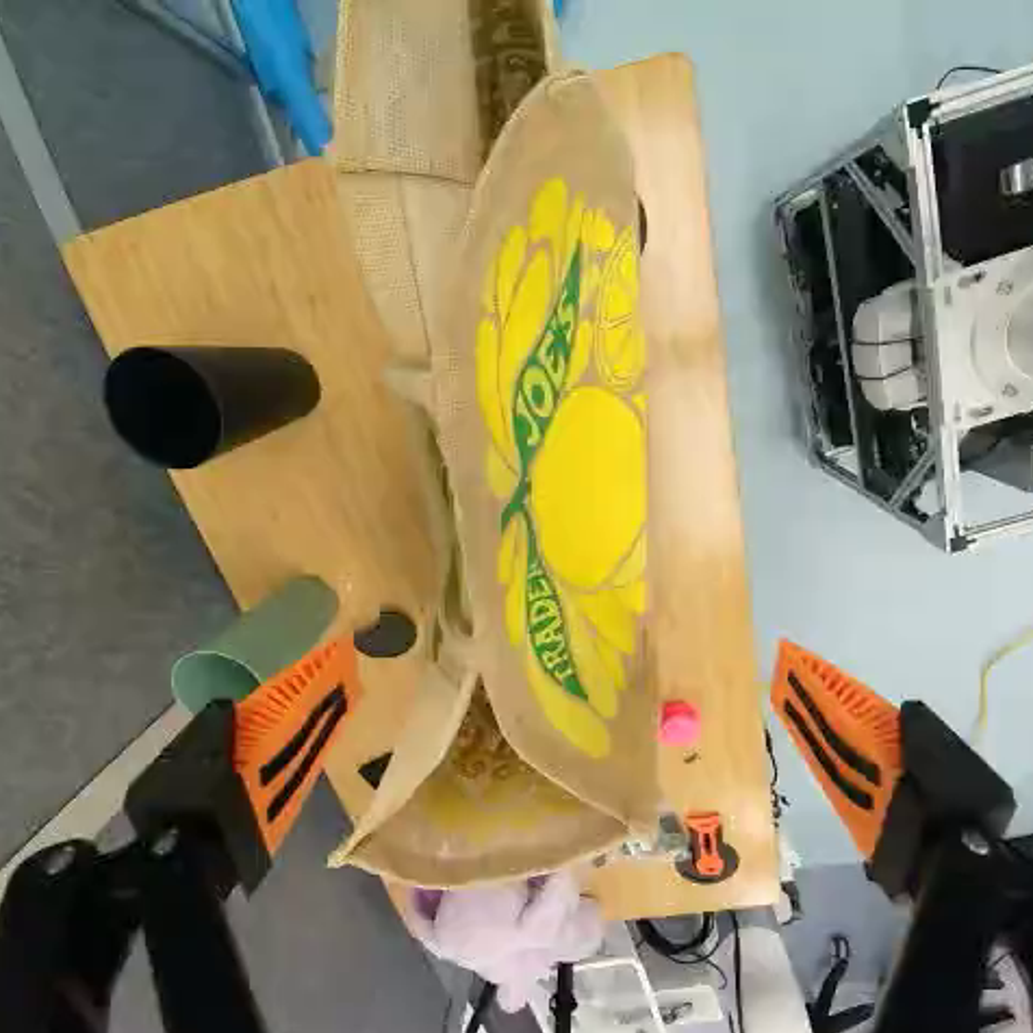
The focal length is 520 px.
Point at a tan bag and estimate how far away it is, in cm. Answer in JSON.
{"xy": [537, 717], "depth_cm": 31.5}
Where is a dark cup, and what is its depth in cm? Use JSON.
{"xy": [181, 402], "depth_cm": 43.8}
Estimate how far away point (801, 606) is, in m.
1.351
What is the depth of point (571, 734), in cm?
32.8
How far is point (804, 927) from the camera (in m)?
1.819
